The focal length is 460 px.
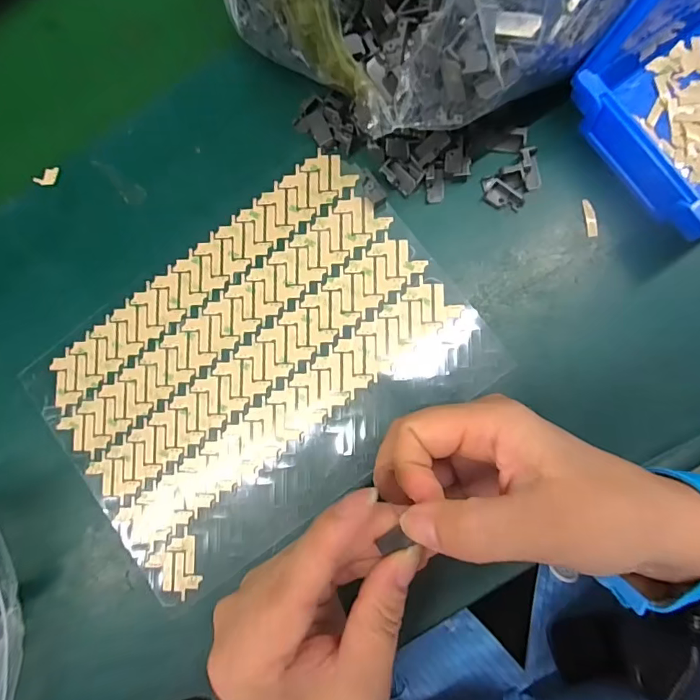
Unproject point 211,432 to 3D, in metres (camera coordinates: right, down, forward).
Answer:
(-0.082, 0.049, 0.276)

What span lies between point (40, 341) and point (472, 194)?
280mm

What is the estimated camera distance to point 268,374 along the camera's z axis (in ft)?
0.906

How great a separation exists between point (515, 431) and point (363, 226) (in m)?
0.155

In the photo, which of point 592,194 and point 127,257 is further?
point 127,257

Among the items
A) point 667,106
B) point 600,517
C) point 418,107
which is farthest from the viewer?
point 667,106

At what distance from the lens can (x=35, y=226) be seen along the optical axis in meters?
0.297

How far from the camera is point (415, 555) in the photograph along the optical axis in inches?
6.87

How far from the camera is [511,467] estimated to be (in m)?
0.173

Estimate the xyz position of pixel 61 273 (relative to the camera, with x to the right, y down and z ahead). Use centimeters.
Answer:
(-18.1, -4.8, 29.2)

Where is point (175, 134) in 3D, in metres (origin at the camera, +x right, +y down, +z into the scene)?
(-0.111, -0.138, 0.297)

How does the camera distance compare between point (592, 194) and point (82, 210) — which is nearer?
point (592, 194)

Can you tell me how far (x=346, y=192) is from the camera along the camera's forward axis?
0.915 ft

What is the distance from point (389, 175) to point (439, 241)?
4.8cm

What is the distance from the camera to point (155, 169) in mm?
295

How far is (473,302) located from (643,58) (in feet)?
0.542

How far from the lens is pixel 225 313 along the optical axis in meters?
0.281

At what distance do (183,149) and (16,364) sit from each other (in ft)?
0.566

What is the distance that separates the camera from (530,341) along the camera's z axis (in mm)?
261

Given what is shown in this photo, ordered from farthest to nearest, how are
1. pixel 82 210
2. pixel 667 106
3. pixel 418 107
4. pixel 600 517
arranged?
pixel 82 210
pixel 667 106
pixel 418 107
pixel 600 517

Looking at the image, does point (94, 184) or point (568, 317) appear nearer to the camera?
point (568, 317)

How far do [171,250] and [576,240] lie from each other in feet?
0.785

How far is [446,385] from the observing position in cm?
26.5
